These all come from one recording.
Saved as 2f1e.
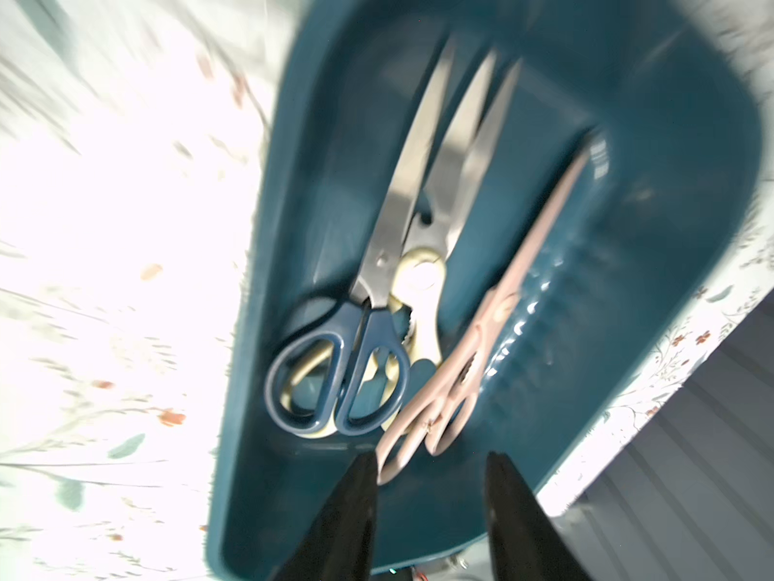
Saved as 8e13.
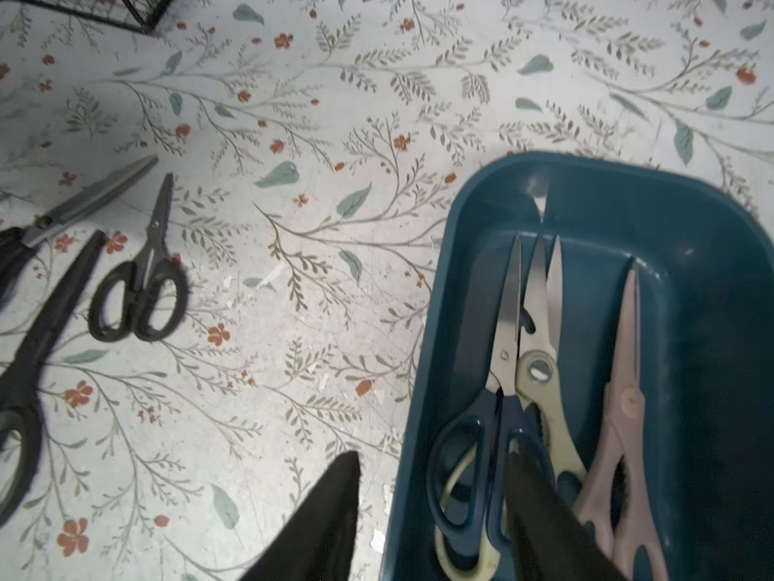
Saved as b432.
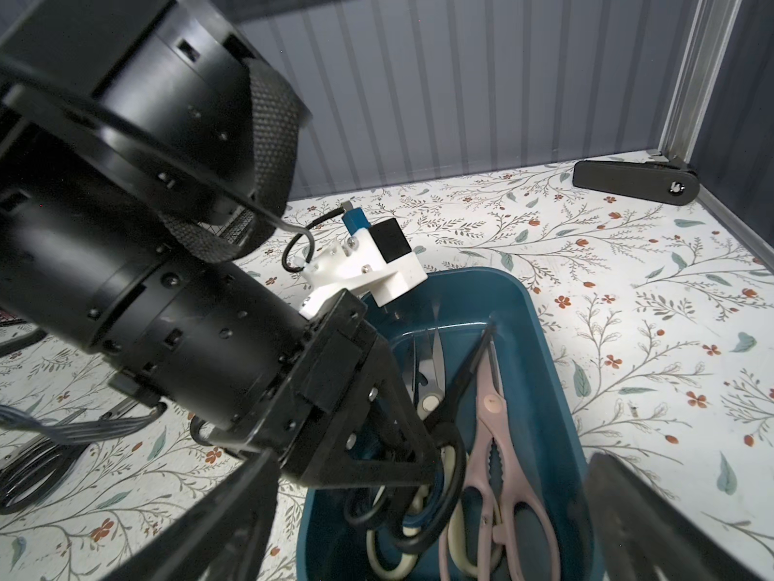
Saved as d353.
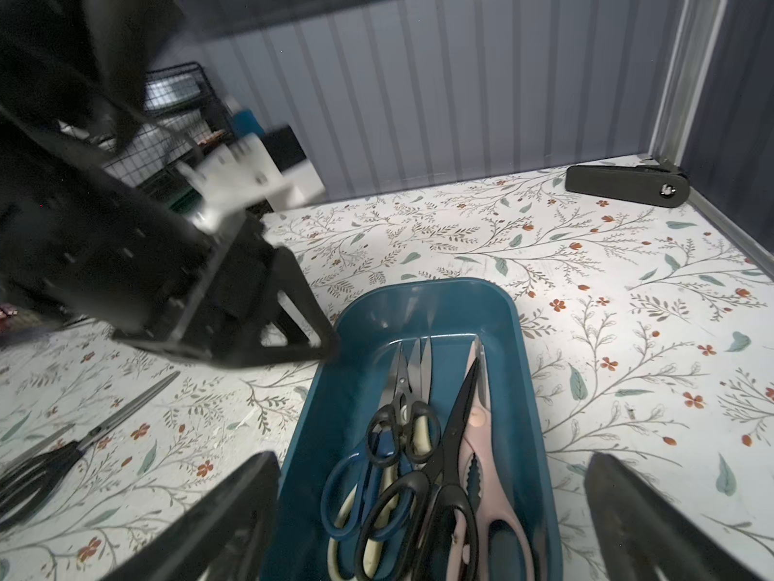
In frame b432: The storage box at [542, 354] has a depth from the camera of 24.1 cm.
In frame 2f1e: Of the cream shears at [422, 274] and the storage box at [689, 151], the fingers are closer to the cream shears.
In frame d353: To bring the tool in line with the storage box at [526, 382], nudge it right.
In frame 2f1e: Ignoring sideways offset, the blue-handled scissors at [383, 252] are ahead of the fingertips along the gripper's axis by 6.9 cm.
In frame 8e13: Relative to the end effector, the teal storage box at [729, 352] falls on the right.
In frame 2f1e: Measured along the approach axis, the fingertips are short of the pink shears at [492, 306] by 8.8 cm.
